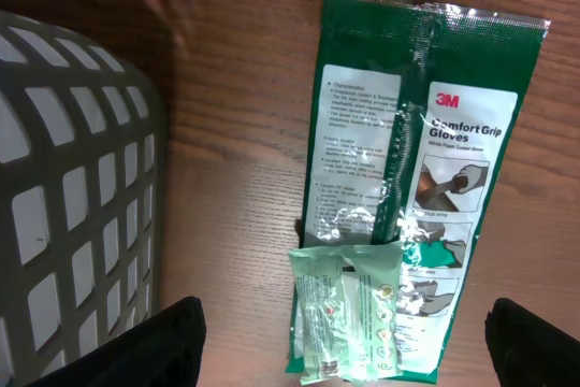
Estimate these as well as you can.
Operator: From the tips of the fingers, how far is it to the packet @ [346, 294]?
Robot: I estimate 16.4 centimetres.
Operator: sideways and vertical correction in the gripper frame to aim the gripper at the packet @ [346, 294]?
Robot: The gripper should go 0.3 centimetres to the right and 10.6 centimetres down.
